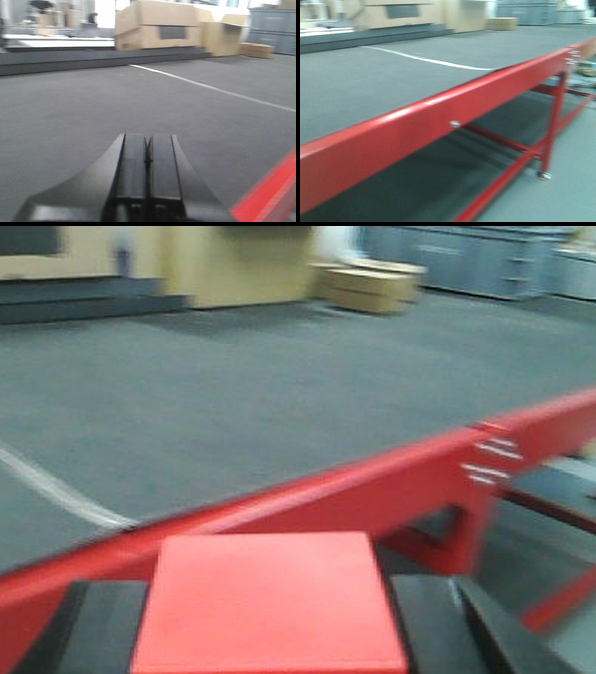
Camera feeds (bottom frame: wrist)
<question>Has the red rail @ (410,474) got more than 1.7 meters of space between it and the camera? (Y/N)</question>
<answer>N.</answer>
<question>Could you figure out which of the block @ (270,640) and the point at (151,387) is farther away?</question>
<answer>The point at (151,387).</answer>
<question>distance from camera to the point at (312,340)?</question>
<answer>~1.096 meters.</answer>
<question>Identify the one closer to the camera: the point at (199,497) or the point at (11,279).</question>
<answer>The point at (199,497).</answer>
